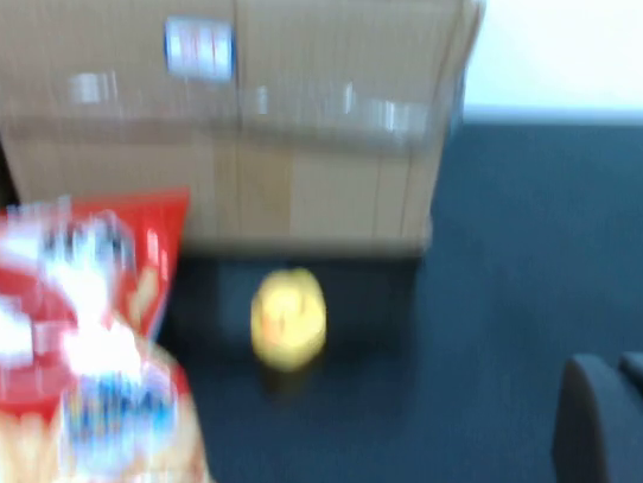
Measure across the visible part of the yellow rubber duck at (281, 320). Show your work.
Actual span ≈ 4.6 cm
Edges: (251, 322), (326, 319)
Apparent span = √((326 - 251)² + (322 - 319)²) = 75 px
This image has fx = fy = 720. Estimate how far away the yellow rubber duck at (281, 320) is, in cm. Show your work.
Distance from the camera = focal length × actual span / apparent span = 720 × 4.6 / 75 = 44.2 cm
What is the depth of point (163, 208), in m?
0.443
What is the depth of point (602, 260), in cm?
53.8
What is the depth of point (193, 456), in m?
0.330
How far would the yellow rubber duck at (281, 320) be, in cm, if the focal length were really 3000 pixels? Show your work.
Distance from the camera = focal length × actual span / apparent span = 3000 × 4.6 / 75 = 184.0 cm
